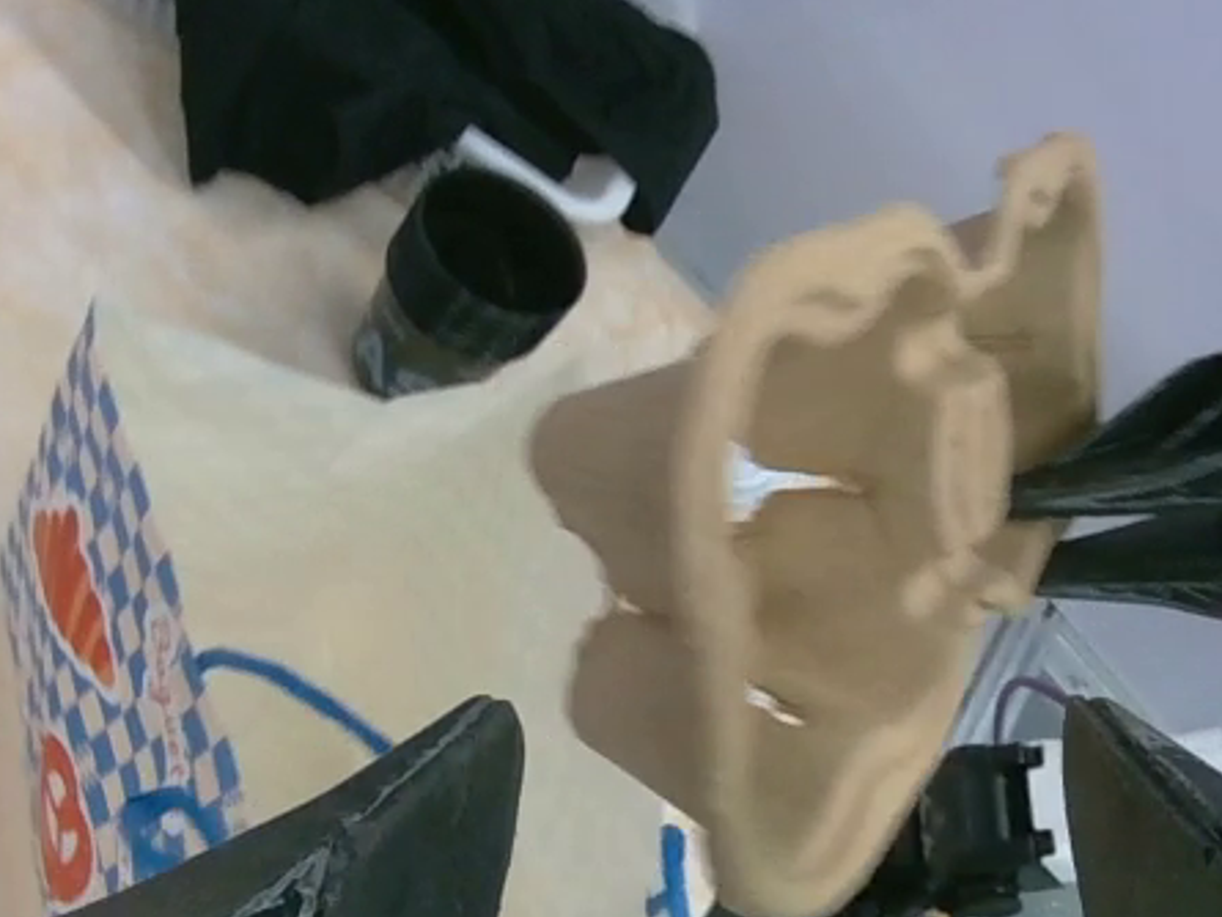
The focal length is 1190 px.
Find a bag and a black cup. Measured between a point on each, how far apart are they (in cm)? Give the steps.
Bag: pixel (204, 503), depth ≈ 29.1 cm
Black cup: pixel (503, 242), depth ≈ 61.3 cm
Gap across the image ≈ 15.2 cm
Depth gap = 61.3 − 29.1 = 32.2 cm
Total distance = √(gap across the image² + depth gap²) = √(15.2² + 32.2²) = 35.6 cm
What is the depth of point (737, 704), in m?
0.161
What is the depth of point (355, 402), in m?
0.330
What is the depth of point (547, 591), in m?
0.373
